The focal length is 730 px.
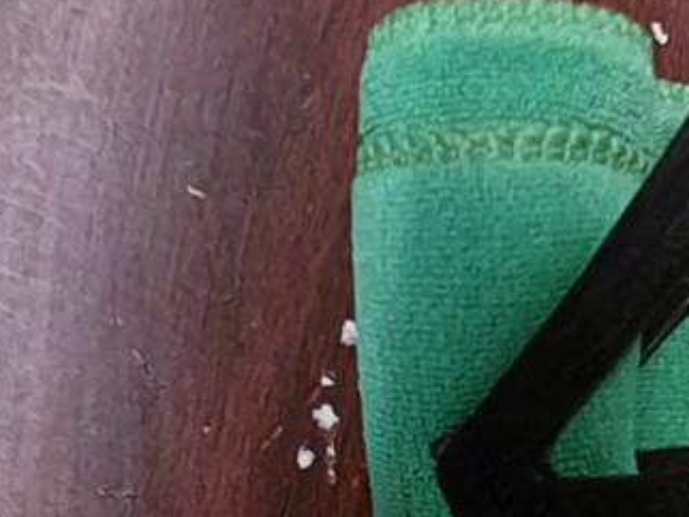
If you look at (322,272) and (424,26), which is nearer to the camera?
(424,26)

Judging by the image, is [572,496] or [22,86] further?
[22,86]

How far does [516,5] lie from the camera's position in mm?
97

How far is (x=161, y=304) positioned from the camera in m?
0.120

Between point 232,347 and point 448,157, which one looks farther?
point 232,347

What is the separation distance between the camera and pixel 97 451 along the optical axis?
117 millimetres

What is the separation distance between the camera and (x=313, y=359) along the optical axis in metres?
0.124

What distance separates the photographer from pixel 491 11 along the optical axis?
0.098 m

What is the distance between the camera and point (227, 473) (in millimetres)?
121

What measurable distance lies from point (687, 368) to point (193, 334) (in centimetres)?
8.3

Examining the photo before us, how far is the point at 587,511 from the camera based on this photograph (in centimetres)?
8.2

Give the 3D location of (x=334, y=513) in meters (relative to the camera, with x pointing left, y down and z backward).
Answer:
(0.002, 0.045, -0.123)

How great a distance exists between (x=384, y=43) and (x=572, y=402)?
60 mm

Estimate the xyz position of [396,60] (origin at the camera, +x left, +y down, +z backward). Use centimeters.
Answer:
(-0.7, -2.9, -10.5)

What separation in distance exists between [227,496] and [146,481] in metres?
0.014

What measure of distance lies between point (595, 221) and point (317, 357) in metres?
0.053

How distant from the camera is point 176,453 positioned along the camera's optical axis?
11.9 cm

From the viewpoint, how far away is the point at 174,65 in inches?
4.78

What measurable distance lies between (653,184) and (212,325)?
0.246 ft

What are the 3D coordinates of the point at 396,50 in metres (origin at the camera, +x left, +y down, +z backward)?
(-0.007, -0.031, -0.105)
